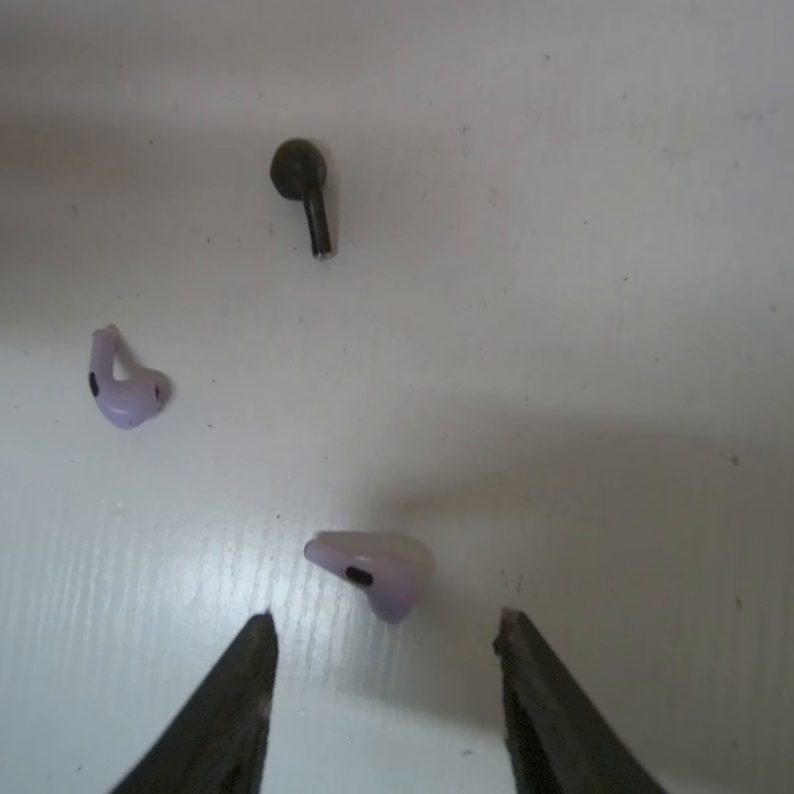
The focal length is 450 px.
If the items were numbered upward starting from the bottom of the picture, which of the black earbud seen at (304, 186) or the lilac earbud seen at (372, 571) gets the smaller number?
the lilac earbud
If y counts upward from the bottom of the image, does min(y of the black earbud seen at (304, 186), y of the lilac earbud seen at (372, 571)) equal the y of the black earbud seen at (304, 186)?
no
